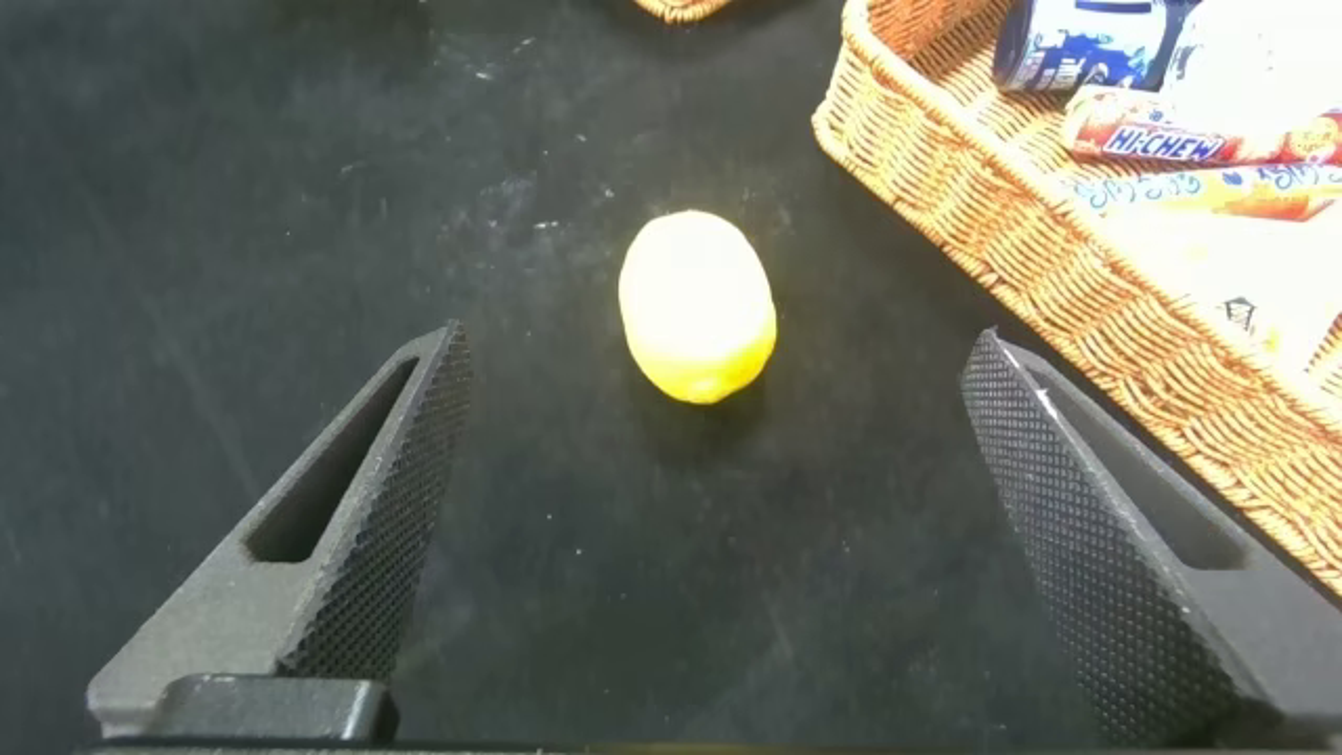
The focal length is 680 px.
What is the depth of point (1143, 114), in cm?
32.7
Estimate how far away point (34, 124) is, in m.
0.351
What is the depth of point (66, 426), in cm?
28.8
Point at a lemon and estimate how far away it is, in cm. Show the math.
Location: (697, 300)
Opposite edges: (673, 214), (719, 399)
Apparent size = sqrt((719 - 673)^2 + (399 - 214)^2) = 191 px
Physical size ≈ 7.9 cm
Depth = focal length * physical size / apparent size = 680 * 7.9 / 191 = 28.1 cm
